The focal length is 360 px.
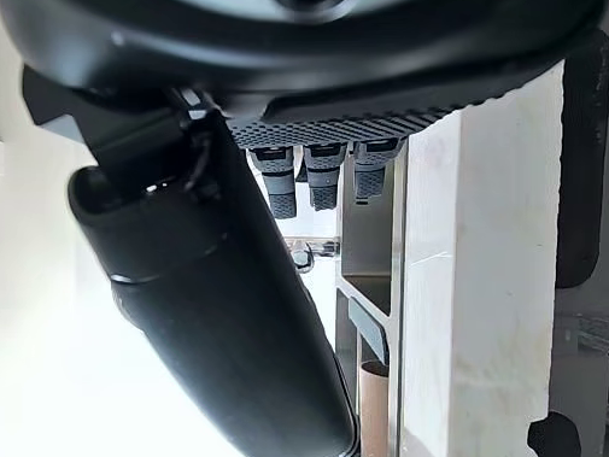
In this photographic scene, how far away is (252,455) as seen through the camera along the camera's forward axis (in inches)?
2.64

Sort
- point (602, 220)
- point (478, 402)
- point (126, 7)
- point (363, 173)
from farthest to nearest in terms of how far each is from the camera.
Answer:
point (602, 220)
point (478, 402)
point (363, 173)
point (126, 7)

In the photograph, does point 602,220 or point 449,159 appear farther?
point 602,220

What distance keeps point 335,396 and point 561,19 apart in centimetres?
6.5

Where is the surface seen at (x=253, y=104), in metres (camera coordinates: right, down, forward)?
(-0.008, -0.020, 0.057)

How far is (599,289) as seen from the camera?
0.363 metres

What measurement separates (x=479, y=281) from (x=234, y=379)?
19.5 cm

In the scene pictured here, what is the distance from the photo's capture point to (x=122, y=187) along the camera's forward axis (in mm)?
49

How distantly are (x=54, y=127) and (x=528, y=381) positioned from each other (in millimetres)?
254

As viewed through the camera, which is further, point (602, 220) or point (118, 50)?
point (602, 220)

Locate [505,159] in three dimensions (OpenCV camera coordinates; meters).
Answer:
(0.111, -0.038, 0.213)

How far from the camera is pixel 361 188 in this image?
0.177 m

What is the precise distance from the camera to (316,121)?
6.6 centimetres

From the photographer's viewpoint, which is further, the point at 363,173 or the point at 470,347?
the point at 470,347

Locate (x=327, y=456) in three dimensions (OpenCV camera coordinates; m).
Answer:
(0.004, 0.044, 0.069)

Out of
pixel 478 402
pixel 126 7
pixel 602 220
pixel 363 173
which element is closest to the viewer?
pixel 126 7

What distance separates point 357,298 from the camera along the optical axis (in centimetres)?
46.7

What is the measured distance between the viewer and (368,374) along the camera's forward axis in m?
0.408

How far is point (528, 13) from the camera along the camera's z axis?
0.049 metres

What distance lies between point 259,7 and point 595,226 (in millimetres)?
416

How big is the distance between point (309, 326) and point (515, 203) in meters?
0.196

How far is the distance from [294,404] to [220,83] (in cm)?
5.2

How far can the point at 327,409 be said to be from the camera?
2.51 inches
